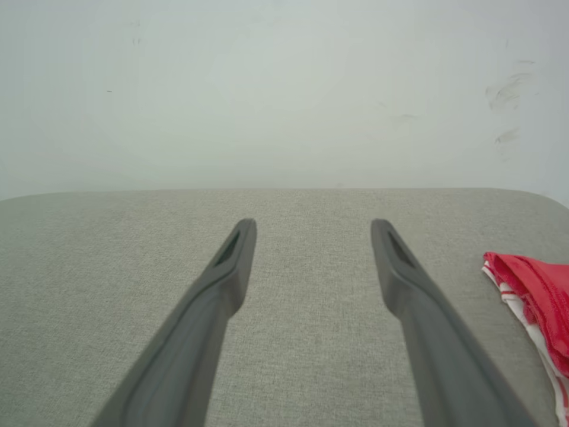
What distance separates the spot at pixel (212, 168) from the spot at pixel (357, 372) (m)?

0.62 m

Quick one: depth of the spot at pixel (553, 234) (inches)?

13 in

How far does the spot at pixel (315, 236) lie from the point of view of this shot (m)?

0.36 m

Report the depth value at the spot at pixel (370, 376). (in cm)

21 cm

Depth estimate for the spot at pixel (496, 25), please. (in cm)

47 cm

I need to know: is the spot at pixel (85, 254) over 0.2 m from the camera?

yes

